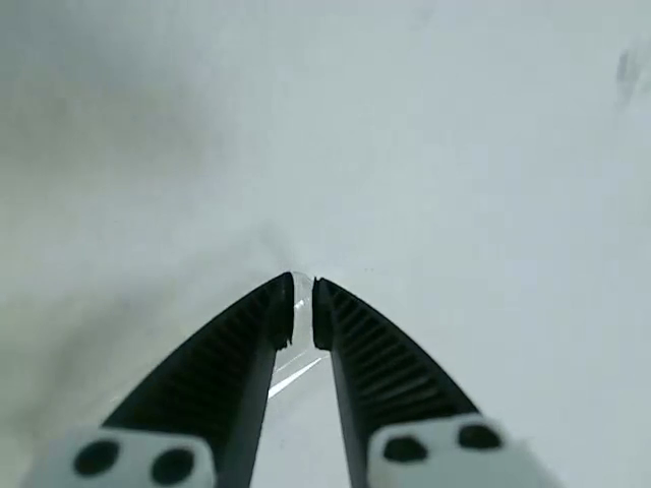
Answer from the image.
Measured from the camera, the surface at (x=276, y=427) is twenty-one centimetres away.
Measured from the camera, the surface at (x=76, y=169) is seventeen centimetres away.
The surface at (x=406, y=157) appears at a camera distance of twenty-two centimetres.
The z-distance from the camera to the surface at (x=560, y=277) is twenty-six centimetres.
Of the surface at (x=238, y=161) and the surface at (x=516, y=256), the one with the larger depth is the surface at (x=516, y=256).
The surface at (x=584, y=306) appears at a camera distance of twenty-seven centimetres.
